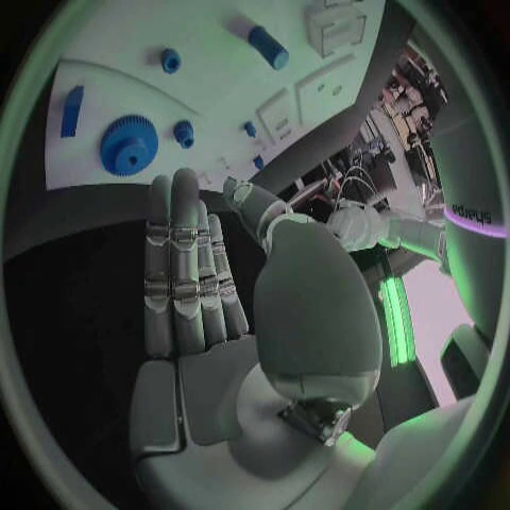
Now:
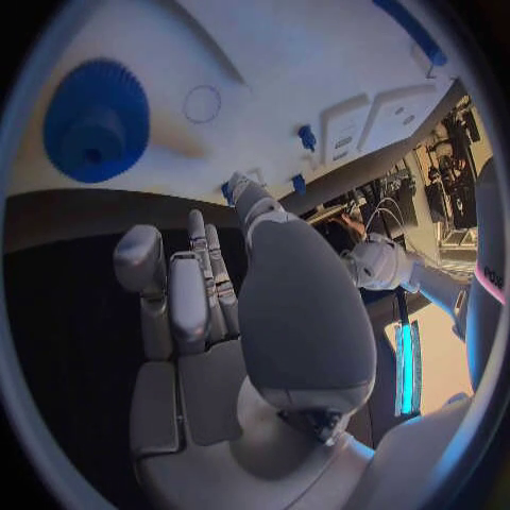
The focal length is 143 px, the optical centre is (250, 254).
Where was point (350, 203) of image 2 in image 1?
[328, 177]
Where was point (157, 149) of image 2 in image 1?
[160, 154]
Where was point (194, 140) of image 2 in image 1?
[180, 147]
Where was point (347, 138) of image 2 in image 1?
[284, 120]
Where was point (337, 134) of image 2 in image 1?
[272, 120]
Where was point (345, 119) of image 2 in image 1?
[275, 109]
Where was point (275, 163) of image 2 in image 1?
[234, 151]
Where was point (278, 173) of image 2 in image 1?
[240, 158]
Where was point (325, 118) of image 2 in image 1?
[259, 113]
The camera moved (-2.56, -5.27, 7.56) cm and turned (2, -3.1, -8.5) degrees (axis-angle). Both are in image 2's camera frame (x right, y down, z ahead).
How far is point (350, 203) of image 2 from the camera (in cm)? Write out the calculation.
Match in image 1: (328, 177)
Lens distortion: too large to triangulate
Estimated depth ≈ 128.4 cm
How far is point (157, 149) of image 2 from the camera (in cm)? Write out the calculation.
Match in image 1: (160, 154)
Lens distortion: too large to triangulate
Estimated depth ≈ 7.9 cm
